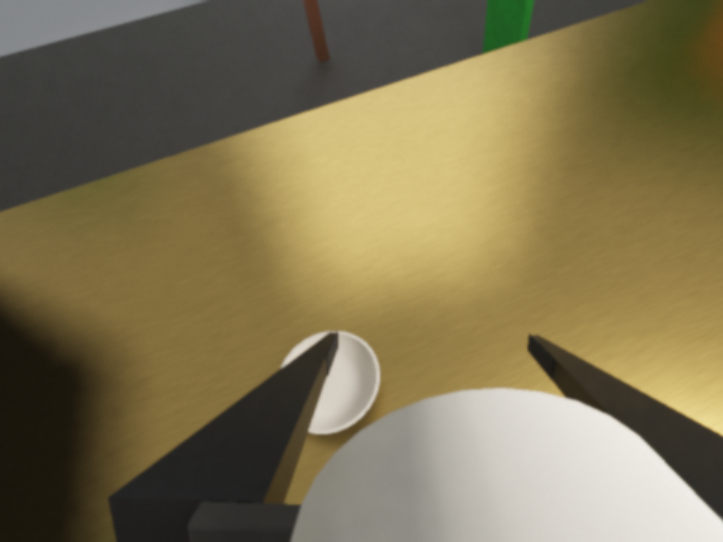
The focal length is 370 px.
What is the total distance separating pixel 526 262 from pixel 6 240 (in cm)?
91.3

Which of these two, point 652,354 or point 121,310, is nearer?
point 652,354

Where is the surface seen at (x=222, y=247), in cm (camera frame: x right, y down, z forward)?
(-22.7, -3.9, 62.9)

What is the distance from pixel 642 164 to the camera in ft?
1.94

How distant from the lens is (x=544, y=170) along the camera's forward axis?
618 millimetres

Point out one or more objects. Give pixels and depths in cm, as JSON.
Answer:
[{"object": "bowl", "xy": [344, 383], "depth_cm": 45.1}]

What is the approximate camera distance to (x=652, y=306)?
44.6 cm

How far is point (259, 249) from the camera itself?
613 millimetres

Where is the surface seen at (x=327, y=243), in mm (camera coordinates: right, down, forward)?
(-52, -45, 598)

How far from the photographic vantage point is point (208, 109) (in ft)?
7.93

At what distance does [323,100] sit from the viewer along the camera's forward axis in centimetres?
227.7

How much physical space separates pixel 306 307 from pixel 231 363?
0.12 metres

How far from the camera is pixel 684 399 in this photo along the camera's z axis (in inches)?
14.95

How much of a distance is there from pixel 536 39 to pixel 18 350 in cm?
119.2

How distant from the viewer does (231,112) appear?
235.1cm

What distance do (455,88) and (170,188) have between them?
2.070 feet
